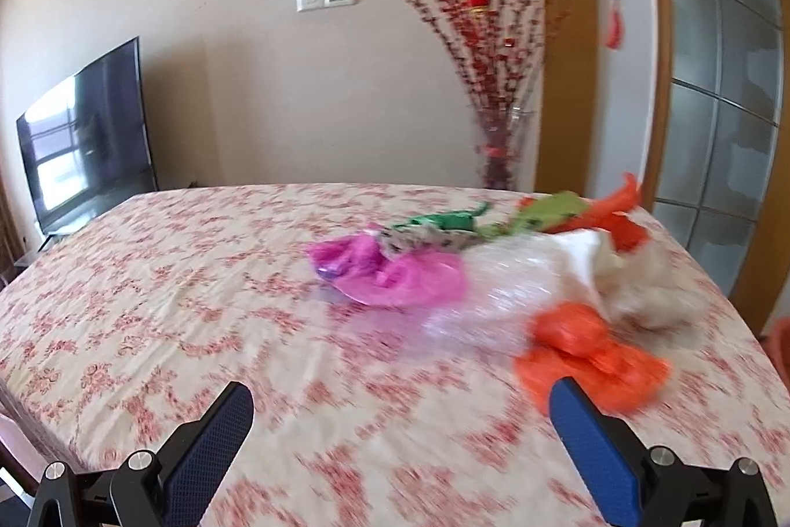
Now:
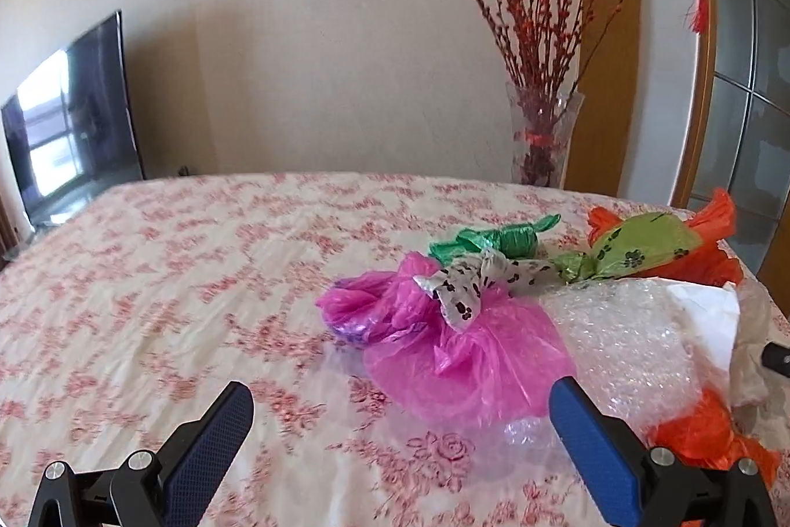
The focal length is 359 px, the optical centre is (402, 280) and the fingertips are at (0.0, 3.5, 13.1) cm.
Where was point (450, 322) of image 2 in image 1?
[387, 255]
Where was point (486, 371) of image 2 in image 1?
[410, 283]
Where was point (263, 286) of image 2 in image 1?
[270, 256]
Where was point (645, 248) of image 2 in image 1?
[544, 215]
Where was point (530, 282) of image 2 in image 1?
[461, 246]
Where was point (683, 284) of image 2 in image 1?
[565, 235]
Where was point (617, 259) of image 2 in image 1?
[522, 224]
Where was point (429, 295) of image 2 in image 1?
[376, 242]
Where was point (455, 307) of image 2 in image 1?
[389, 246]
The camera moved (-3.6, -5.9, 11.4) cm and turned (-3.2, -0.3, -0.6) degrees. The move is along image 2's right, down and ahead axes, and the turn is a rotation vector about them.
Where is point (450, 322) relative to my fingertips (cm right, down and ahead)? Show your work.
In image 1: (387, 255)
Lens distortion: small
With the camera's turn undone = (387, 255) rotated by (3.2, 0.3, 0.6) degrees = (389, 235)
Disparity in y = 235 - 322 = -87 px
Pixels from centre = 235 - 280 = -45 px
Depth = (focal length × move down - pixels from centre × move ahead) / disparity = (359 × (-5.9) - (-45) × 11.4) / (-87) = (-2118.1 - (-513)) / (-87) = -1605.1 / (-87) = 18.4 cm
Right of the camera = (x - centre x) × depth / focal length = (450 - 402) × 18.4 / 359 = 2.5 cm
Down from the camera = (y - centre y) × depth / focal length = (322 - 280) × 18.4 / 359 = 2.2 cm
Offset = (right, down, depth) - fingertips = (2.5, 2.2, 18.4) - (0.0, 3.5, 13.1) = (2.5, -1.3, 5.3) cm
Is that point where the fingertips would close? no
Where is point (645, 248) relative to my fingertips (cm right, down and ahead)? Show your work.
In image 1: (544, 215)
Lens distortion: too large to triangulate
Depth ≈ 22.0 cm
Right of the camera ≈ 18.0 cm
Down from the camera ≈ -2.4 cm
Offset = (right, down, depth) - fingertips = (18.0, -2.4, 22.0) - (0.0, 3.5, 13.1) = (18.0, -5.9, 8.9) cm
Is that point where the fingertips would close? no
